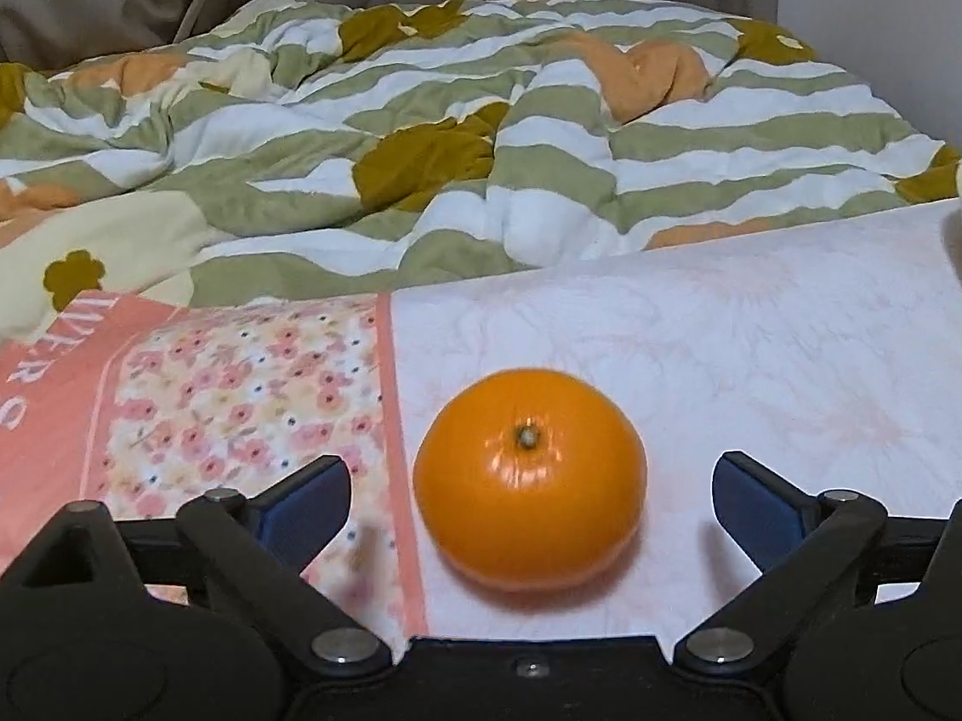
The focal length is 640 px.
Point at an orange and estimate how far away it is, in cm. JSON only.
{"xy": [530, 479], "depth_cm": 13.9}
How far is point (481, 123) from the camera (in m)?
0.72
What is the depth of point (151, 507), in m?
0.17
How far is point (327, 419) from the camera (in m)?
0.20
